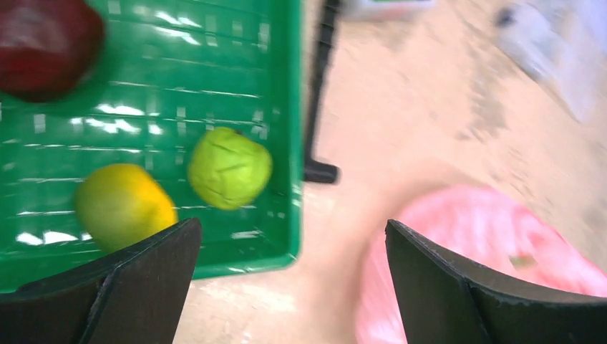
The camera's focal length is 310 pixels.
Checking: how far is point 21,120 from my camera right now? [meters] Approx. 0.233 meters.
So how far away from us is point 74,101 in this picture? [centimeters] Approx. 24.7 centimeters.
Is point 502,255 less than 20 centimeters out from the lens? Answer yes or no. No.
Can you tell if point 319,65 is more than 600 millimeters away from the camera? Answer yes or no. No.
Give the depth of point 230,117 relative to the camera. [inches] Approx. 11.7 inches.
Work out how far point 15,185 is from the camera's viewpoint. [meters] Approx. 0.234 meters.
